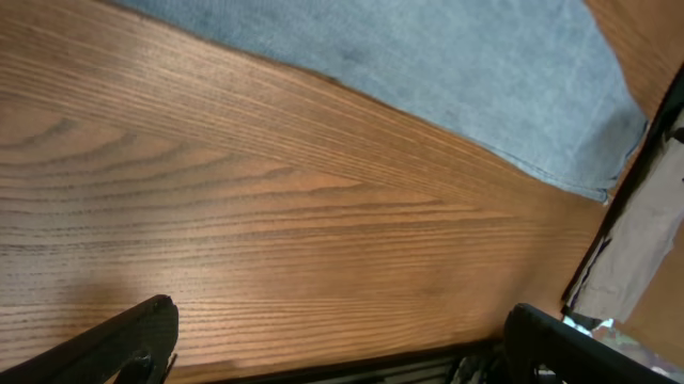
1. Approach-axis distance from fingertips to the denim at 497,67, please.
29.1cm
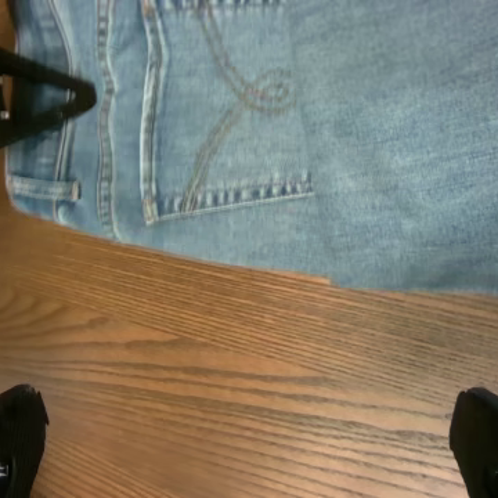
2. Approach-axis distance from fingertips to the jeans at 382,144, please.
15.5cm
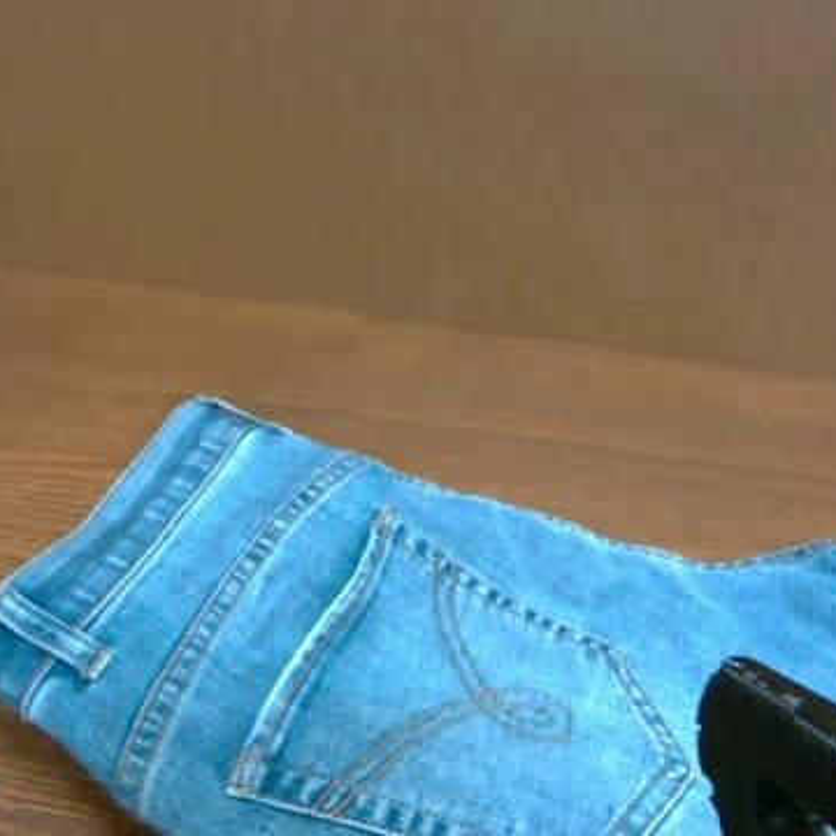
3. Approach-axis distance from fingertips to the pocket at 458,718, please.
12.6cm
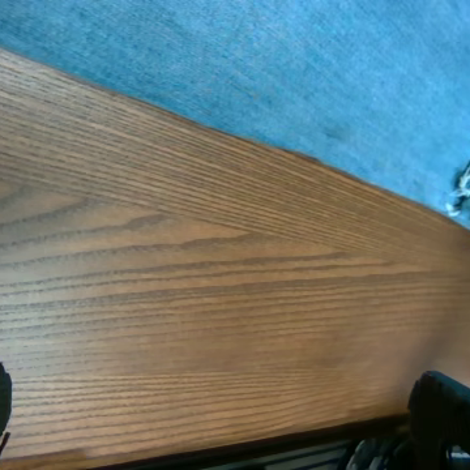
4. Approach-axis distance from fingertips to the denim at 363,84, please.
24.0cm
